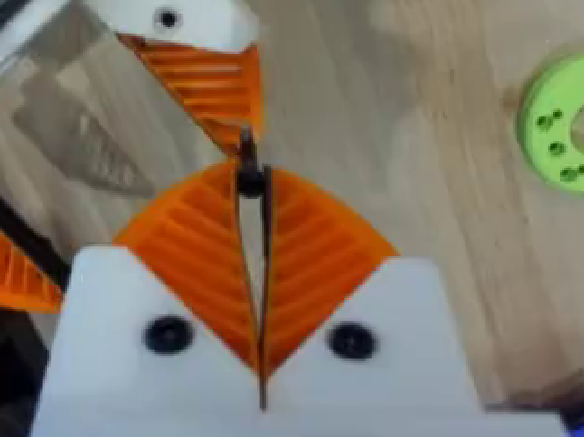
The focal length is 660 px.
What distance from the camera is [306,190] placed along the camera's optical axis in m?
0.183

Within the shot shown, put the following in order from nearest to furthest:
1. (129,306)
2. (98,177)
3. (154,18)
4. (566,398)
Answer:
(129,306), (154,18), (98,177), (566,398)

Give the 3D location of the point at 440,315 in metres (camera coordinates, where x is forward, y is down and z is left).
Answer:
(0.152, 0.021, -0.033)

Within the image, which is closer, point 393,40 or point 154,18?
point 154,18

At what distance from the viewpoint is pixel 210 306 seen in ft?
0.506

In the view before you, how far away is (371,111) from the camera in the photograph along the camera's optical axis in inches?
16.69

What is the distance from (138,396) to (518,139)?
36.3 cm

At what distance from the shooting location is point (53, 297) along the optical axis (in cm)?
28.5

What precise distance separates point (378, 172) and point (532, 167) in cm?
9.8

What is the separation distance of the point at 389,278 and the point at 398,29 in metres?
0.277

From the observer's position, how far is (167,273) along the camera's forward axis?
0.530ft

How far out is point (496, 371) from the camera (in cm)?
50.5

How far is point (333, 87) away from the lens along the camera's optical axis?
417 millimetres

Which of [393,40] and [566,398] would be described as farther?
[566,398]

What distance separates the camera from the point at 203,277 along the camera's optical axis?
0.534 feet

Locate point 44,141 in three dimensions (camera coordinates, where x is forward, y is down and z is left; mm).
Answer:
(428, -51, 165)

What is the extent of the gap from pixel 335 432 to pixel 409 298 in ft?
0.161

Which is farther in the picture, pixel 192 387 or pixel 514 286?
pixel 514 286

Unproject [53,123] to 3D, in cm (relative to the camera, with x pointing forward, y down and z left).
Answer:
(42.4, -6.3, 15.8)

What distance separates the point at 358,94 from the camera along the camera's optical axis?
41.9 cm

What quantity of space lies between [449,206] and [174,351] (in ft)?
1.120

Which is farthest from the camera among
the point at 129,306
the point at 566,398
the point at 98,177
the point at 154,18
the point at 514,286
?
the point at 566,398

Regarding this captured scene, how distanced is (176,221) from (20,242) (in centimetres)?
13.5
